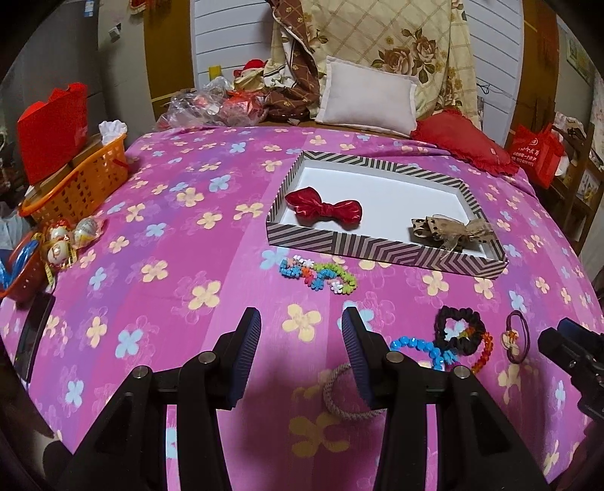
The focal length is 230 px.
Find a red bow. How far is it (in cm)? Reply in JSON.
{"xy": [307, 203], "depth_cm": 30.7}
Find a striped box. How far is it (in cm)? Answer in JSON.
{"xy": [282, 234], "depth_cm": 26.7}
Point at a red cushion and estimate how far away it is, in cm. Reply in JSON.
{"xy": [449, 130], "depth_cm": 60.6}
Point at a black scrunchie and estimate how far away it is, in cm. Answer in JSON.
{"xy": [466, 346], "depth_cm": 17.1}
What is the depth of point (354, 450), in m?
0.131
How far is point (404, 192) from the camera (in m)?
0.381
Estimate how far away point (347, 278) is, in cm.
24.6
